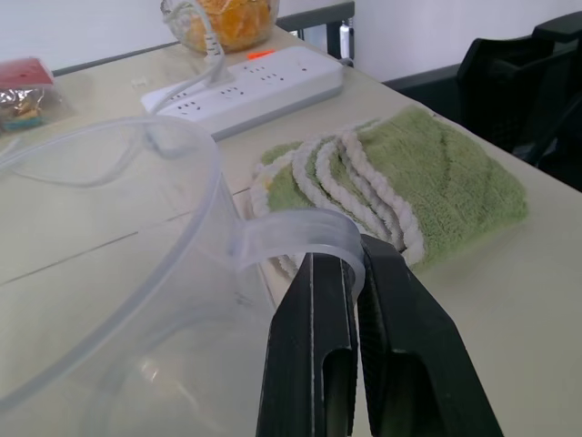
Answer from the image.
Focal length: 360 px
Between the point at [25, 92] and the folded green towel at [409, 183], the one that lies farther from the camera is the point at [25, 92].
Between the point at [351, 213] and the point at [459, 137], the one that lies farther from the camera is the point at [459, 137].
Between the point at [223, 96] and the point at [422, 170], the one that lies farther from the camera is the point at [223, 96].
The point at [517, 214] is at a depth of 21 centimetres.
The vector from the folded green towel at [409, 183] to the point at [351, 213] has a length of 5 centimetres.
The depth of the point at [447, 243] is 19 centimetres.
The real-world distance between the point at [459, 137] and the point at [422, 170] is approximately 4 centimetres.
